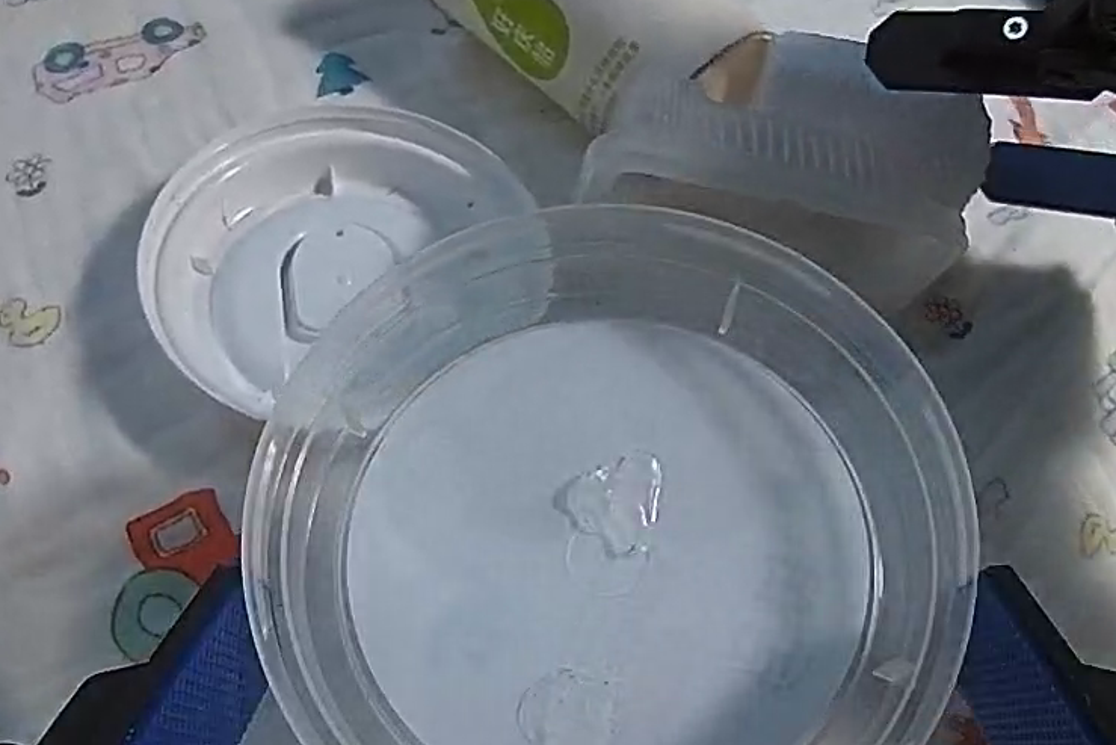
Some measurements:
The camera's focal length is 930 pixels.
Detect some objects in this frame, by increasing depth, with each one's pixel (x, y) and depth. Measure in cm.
- translucent plastic container: [792, 139]; 20.6 cm
- white plastic lid: [252, 248]; 21.6 cm

